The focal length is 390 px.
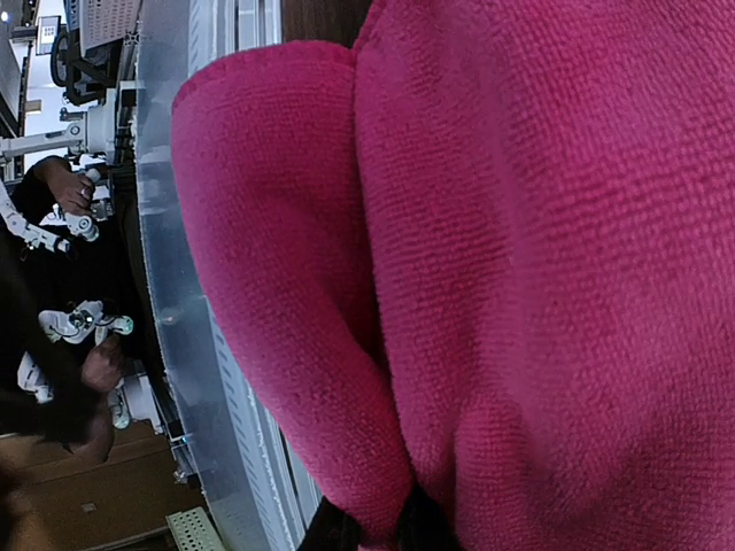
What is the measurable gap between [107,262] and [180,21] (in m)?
0.68

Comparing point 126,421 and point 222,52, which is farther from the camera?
point 126,421

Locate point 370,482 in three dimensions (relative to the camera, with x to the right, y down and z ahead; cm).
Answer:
(-0.1, 4.0, 6.7)

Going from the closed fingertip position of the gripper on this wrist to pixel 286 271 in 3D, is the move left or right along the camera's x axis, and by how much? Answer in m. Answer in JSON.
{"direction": "left", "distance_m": 0.017}

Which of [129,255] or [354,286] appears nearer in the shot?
[354,286]

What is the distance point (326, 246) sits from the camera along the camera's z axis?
0.07 meters

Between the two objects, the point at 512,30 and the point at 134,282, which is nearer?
the point at 512,30

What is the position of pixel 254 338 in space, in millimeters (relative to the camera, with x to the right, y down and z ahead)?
(-21, 11, 66)

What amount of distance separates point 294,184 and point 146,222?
0.49 metres

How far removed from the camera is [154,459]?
2.02 m

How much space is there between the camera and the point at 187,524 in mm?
608

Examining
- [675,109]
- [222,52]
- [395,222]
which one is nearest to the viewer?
[675,109]

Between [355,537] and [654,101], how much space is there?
8.9 centimetres

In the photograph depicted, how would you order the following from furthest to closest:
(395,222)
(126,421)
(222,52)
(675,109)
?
(126,421) > (222,52) > (395,222) > (675,109)

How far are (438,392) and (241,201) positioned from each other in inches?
1.85

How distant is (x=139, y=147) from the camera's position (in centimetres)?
46.2

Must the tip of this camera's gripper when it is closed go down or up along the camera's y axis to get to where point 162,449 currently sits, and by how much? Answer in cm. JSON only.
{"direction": "down", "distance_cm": 107.0}

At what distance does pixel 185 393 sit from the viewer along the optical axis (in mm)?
426

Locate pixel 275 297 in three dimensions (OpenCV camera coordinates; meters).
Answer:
(-0.017, 0.004, 0.066)

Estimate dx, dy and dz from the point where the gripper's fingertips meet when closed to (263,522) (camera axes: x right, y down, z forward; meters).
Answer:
(-0.089, 0.145, 0.167)

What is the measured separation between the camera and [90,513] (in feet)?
5.59

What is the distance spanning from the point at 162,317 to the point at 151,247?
92 mm

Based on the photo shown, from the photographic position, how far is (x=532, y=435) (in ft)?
0.17

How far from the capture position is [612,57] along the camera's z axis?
0.126 feet

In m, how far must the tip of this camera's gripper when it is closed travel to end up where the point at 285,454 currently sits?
0.12

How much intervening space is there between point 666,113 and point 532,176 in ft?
0.07

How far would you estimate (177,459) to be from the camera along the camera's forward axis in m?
0.60
